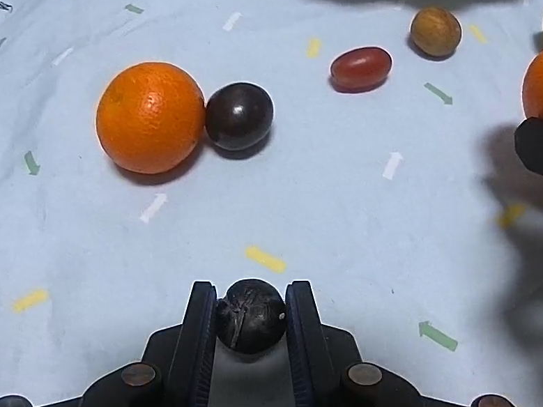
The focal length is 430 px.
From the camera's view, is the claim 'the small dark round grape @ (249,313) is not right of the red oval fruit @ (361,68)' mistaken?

no

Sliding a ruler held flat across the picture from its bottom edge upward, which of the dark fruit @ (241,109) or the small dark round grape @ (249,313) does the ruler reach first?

the small dark round grape

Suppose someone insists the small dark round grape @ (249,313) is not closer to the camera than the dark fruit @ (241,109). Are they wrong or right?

wrong

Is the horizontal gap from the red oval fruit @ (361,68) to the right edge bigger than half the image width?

no

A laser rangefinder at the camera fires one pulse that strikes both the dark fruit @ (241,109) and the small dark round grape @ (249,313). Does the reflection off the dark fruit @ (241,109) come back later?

yes

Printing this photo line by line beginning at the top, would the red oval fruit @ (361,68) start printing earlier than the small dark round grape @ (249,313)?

yes

